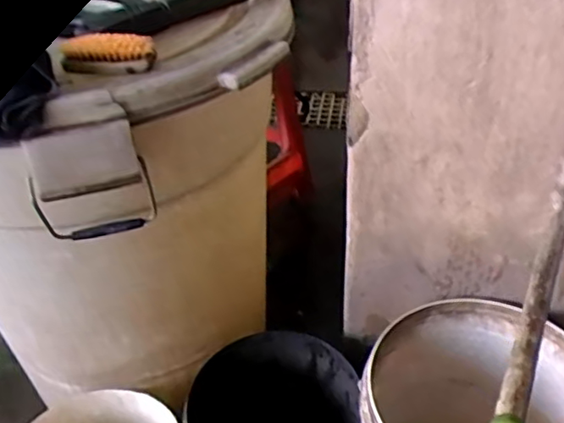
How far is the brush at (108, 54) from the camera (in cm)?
62.9
